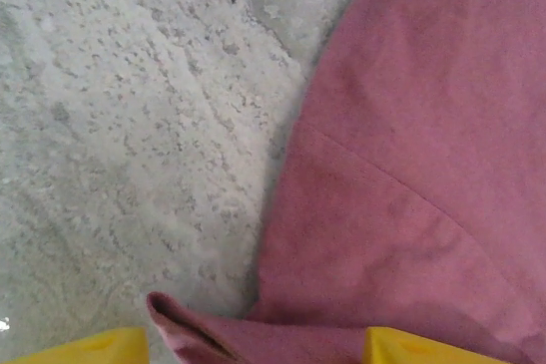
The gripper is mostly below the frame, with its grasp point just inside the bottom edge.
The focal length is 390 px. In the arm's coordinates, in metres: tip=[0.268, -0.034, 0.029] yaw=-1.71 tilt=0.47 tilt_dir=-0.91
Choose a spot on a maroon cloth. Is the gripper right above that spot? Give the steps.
Maroon cloth: pixel (416, 221)
Spot straight below the gripper: (252, 346)
Offset right in the image ≈ 0.057 m
Offset up in the image ≈ 0.025 m
Image right, in the arm's axes = (cos(yaw), sin(yaw)) = (cos(-1.71), sin(-1.71)) = (-0.139, -0.990)
Image up, in the arm's axes = (-sin(yaw), cos(yaw)) = (0.990, -0.139)
Move = offset right * image right + offset up * image up = 0.057 * (-0.139, -0.990) + 0.025 * (0.990, -0.139) = (0.017, -0.060) m
New position = tip + move = (0.268, -0.034) + (0.017, -0.060) = (0.285, -0.094) m
Distance to move = sqrt(0.017^2 + (-0.060)^2) = 0.062 m
Lined up (within 0.02 m)? 0.062 >= 0.02, so no
